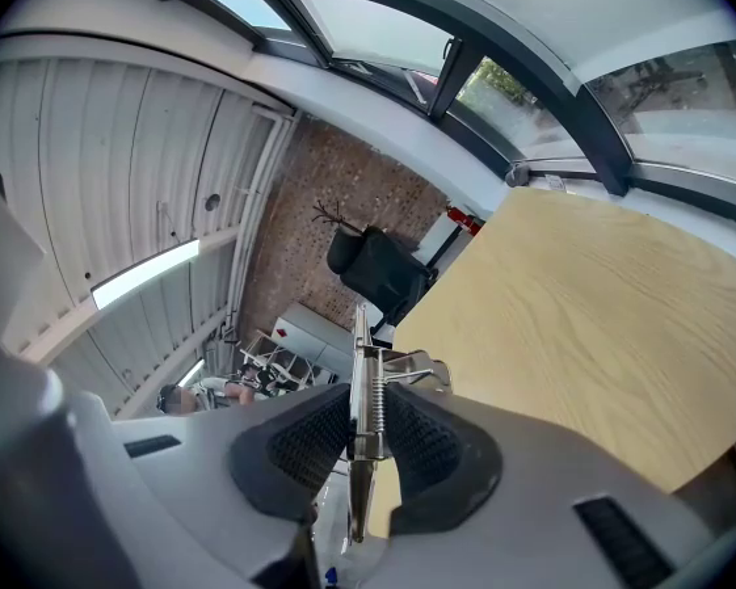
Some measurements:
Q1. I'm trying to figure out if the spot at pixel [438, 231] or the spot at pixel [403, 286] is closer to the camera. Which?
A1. the spot at pixel [403, 286]

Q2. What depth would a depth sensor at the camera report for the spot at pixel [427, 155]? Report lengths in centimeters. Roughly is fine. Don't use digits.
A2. one hundred eighteen centimetres

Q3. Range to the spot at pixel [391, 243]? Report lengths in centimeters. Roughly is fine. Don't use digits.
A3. one hundred eight centimetres

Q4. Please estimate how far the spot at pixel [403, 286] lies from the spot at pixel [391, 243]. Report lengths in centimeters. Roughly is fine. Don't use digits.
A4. twenty-nine centimetres

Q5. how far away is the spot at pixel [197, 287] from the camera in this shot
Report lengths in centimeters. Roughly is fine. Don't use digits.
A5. two hundred sixty-three centimetres

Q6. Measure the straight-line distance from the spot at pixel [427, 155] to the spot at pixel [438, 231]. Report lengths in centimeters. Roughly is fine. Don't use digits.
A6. one hundred forty-four centimetres

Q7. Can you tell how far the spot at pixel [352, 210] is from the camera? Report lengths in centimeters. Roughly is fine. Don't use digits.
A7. two hundred fifty-seven centimetres

